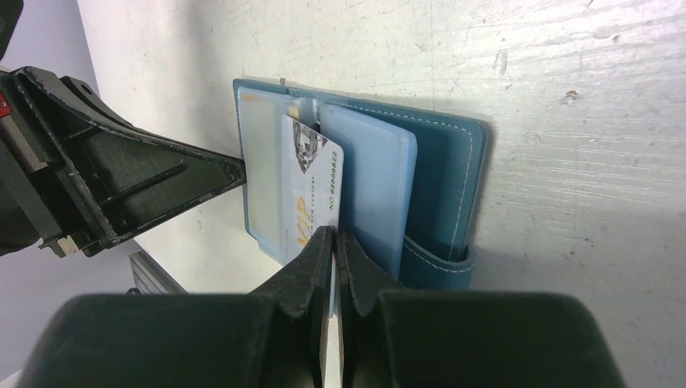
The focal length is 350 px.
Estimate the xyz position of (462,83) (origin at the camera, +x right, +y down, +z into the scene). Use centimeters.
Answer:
(3.8, -3.5, 11.0)

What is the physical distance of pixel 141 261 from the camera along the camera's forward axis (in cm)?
61.3

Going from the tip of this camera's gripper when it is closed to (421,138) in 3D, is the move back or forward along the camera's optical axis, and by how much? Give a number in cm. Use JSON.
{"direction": "back", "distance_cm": 2.9}

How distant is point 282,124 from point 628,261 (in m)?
0.138

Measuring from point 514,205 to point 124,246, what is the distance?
0.725 m

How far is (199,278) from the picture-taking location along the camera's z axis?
37.1cm

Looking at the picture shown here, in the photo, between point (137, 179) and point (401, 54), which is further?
point (137, 179)

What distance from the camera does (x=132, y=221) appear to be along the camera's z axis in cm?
20.1

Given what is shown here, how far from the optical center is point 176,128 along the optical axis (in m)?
0.319

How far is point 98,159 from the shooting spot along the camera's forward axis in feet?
0.634

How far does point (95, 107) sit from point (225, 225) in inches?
4.81

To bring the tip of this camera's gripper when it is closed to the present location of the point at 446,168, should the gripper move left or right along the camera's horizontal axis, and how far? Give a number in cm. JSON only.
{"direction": "right", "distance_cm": 3.8}

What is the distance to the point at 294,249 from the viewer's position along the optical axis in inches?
7.20

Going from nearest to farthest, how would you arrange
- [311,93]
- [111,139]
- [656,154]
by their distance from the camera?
1. [656,154]
2. [311,93]
3. [111,139]

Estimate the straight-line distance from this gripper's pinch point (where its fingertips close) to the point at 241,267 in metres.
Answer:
0.154

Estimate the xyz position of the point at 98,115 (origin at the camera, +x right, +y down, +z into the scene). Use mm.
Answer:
(-133, -42, 190)

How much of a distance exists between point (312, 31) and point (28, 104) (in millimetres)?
148

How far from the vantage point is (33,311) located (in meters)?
0.578

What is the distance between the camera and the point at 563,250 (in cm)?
9.9

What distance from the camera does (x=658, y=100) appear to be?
77mm

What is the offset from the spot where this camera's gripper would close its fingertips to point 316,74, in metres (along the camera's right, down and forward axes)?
(-0.008, -0.072, 0.011)

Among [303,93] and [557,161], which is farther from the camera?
[303,93]

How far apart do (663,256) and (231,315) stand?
10.1 centimetres

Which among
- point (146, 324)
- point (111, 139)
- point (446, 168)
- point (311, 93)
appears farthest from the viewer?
point (111, 139)

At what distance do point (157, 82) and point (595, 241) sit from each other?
0.360m

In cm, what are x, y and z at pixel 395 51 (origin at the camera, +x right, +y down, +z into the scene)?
(2.0, -5.1, 12.6)

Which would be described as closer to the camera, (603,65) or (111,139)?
(603,65)
